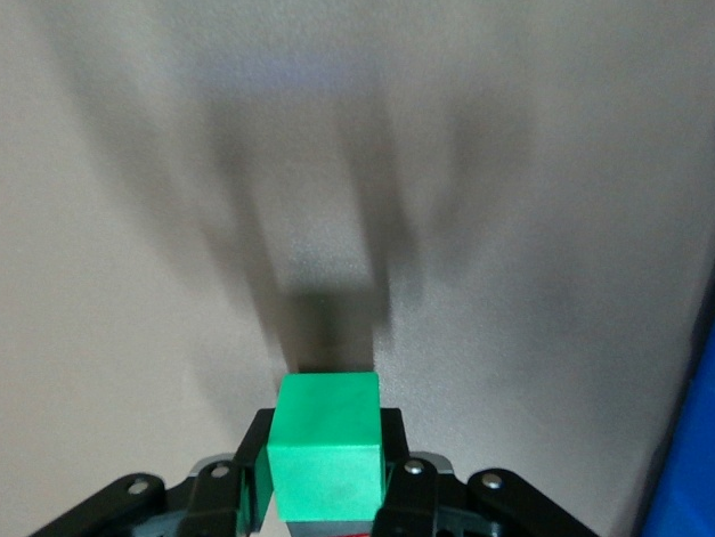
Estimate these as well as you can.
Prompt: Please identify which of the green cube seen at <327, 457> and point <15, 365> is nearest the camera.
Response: the green cube seen at <327, 457>

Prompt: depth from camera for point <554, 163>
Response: 14.8 cm

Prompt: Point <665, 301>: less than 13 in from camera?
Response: yep

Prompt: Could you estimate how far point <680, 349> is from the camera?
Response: 18.5 cm

